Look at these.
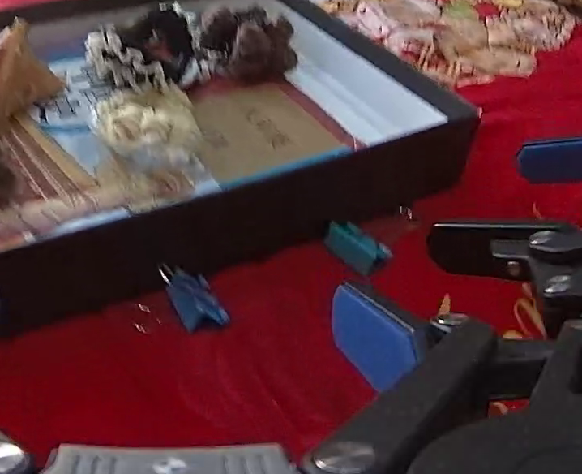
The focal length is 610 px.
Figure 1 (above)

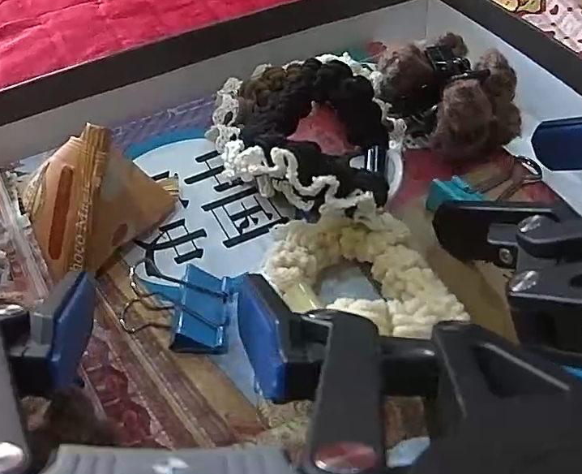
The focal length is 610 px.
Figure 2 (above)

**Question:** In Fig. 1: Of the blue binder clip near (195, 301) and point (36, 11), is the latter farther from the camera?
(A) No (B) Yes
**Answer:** (B) Yes

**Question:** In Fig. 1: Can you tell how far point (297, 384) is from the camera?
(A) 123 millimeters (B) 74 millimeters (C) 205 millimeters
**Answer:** (C) 205 millimeters

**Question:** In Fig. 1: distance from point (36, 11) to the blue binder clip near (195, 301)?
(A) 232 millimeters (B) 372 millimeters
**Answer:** (A) 232 millimeters

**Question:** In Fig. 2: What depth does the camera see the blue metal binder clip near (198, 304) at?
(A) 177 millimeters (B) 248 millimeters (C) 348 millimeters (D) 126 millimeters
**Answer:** (A) 177 millimeters

